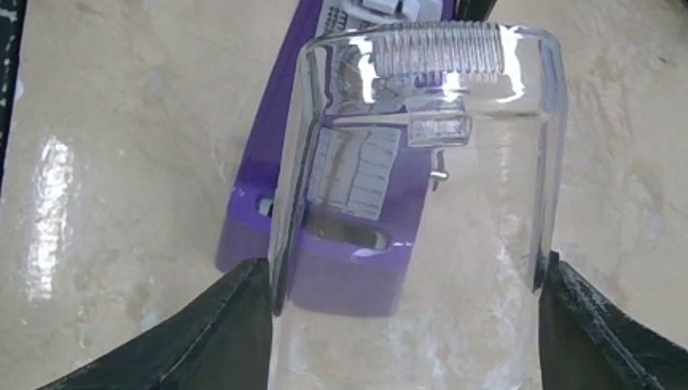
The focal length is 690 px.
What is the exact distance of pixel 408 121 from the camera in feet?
0.37

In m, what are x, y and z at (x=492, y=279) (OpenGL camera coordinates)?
(0.029, -0.016, -0.133)

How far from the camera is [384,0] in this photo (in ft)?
0.61

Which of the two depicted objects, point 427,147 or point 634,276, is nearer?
point 427,147

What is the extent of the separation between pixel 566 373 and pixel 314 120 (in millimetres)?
60

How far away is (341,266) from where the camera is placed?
130mm

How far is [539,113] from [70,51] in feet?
1.07

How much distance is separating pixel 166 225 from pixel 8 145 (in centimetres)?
8.8

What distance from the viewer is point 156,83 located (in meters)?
0.38

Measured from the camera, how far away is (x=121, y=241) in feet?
1.15

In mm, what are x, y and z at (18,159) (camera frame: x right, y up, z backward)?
(-160, 17, -359)

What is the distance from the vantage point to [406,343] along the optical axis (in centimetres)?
14.1

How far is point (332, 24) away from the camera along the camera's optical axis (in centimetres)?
19.0

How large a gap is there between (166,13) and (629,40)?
28.4cm

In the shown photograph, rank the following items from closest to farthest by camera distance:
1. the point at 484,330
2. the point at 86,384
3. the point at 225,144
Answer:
the point at 86,384
the point at 484,330
the point at 225,144

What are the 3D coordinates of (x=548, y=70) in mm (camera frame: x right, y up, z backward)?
(35, 21, -115)

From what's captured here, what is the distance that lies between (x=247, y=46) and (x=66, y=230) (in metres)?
0.14

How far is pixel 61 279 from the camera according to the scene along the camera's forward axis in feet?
1.11

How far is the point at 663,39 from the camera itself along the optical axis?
1.420 feet

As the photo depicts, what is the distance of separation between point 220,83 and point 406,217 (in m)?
0.28

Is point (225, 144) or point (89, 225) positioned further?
point (225, 144)

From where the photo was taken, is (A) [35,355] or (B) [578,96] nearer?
(A) [35,355]

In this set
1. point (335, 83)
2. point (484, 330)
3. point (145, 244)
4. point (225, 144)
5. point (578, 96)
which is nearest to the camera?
point (335, 83)
